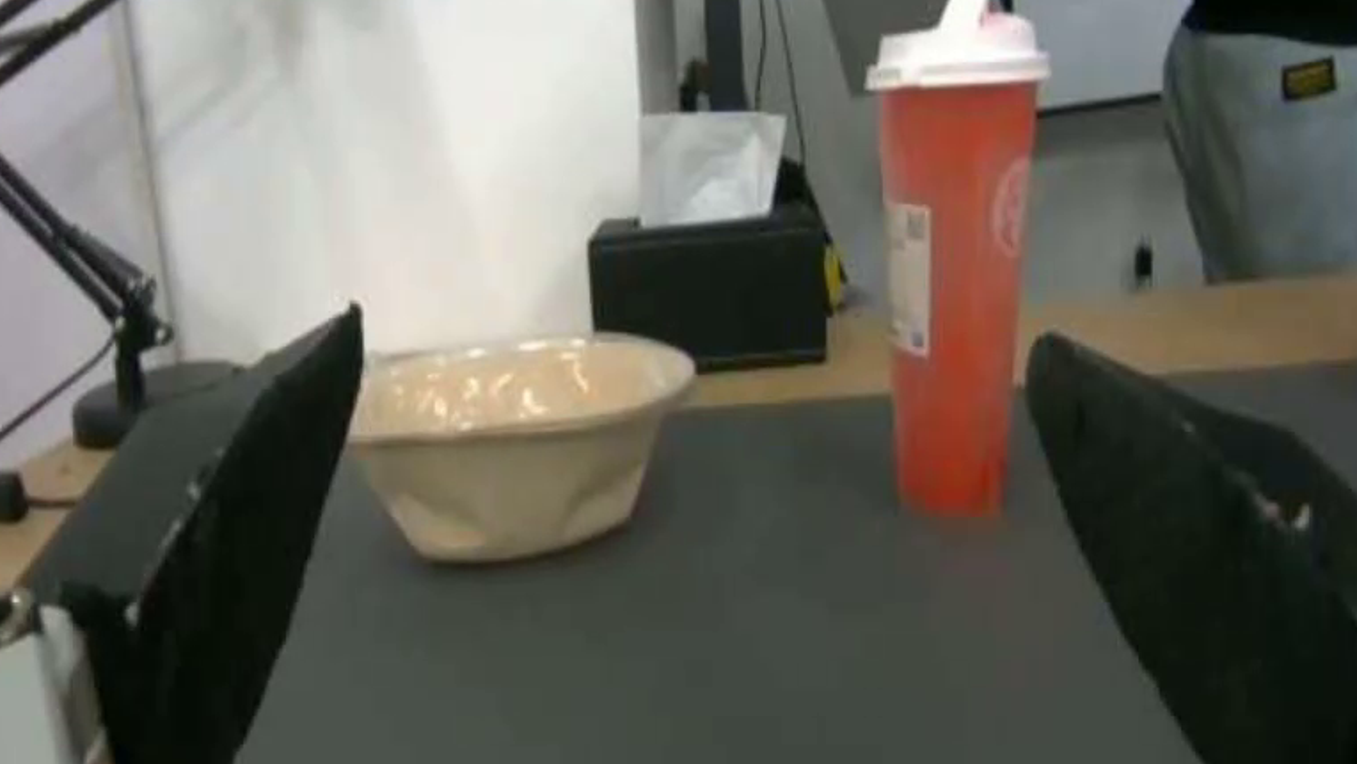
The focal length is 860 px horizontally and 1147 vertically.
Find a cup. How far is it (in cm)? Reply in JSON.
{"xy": [956, 82], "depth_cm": 40.0}
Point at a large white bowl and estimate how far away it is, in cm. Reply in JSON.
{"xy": [499, 452], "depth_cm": 42.8}
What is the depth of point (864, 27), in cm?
193.1
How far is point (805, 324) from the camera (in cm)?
73.2
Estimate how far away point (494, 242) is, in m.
0.905
